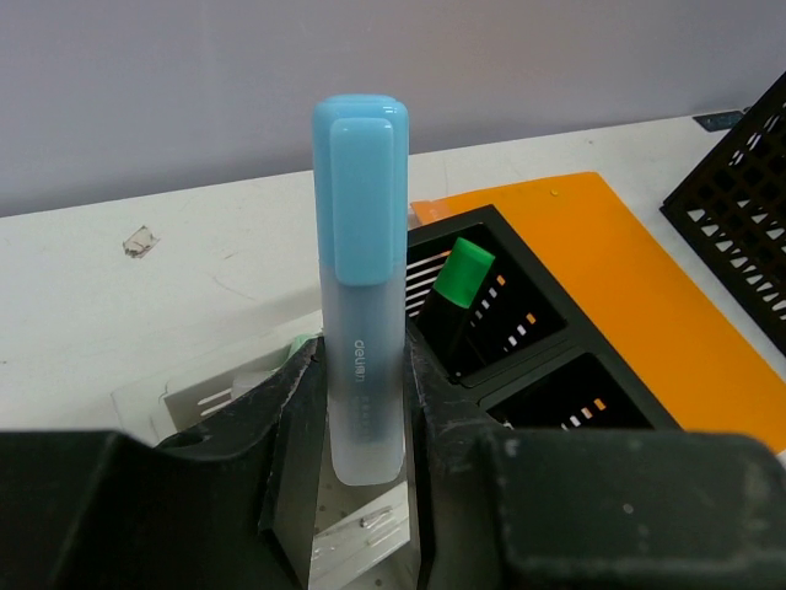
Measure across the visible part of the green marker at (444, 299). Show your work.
Physical size ≈ 2.5 cm
Edge pixels: (429, 293), (470, 309)
Apparent size = √((470 - 429)² + (309 - 293)²) = 44 px
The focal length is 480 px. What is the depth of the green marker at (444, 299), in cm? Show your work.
Depth = focal length × physical size / apparent size = 480 × 2.5 / 44 = 27.3 cm
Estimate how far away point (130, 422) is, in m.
0.182
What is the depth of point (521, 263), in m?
0.264
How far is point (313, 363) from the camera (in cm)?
12.3
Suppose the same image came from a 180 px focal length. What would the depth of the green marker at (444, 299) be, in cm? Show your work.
Depth = focal length × physical size / apparent size = 180 × 2.5 / 44 = 10.2 cm
